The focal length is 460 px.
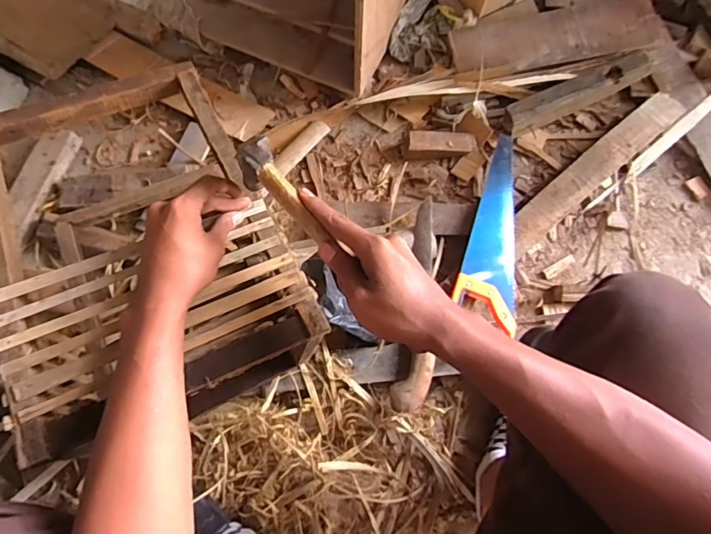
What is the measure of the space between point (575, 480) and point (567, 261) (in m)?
0.597

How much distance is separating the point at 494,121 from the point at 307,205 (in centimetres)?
67.1

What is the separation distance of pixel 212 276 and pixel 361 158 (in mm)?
556

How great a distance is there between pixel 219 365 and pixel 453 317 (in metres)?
0.234

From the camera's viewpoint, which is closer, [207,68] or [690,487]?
[690,487]

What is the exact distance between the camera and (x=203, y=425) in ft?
2.454

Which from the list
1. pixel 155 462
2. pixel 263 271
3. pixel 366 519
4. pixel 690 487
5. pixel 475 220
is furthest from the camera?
pixel 475 220

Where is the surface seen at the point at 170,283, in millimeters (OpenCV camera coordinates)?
(-164, 13, 408)

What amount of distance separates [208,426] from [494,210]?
609 millimetres

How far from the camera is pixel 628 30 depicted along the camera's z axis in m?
0.913

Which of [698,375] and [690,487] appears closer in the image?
[690,487]

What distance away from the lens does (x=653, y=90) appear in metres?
0.943

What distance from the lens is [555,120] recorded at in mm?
935

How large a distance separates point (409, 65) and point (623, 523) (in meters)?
0.884

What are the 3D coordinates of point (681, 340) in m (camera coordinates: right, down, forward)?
(0.254, 0.056, 0.373)

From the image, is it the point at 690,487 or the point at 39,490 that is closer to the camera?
the point at 690,487

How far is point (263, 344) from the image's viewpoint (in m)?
0.472

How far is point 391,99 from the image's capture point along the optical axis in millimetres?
939

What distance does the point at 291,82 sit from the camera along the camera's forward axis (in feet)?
3.135

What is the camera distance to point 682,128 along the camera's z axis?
0.898m

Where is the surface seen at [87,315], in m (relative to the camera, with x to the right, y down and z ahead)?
(-0.258, 0.045, 0.446)

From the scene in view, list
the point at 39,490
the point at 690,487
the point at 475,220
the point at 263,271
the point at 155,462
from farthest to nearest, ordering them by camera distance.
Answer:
1. the point at 475,220
2. the point at 39,490
3. the point at 263,271
4. the point at 155,462
5. the point at 690,487

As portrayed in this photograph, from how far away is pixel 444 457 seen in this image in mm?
762
